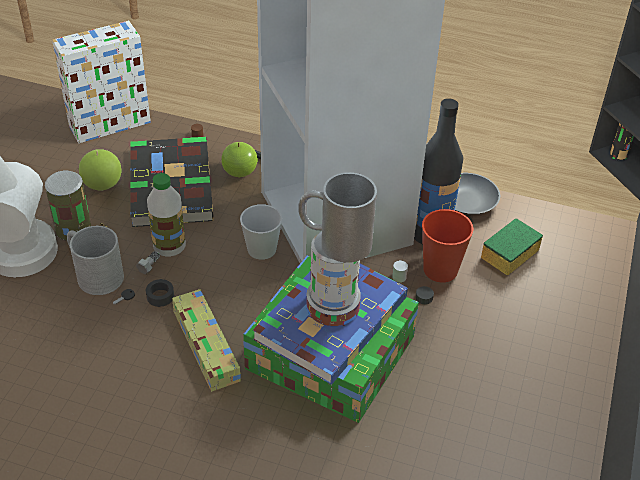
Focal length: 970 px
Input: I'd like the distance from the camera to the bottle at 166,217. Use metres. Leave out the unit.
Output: 1.71
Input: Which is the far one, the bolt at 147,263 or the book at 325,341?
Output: bolt
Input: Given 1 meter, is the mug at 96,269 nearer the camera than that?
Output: No.
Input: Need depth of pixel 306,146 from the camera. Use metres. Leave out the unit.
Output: 1.55
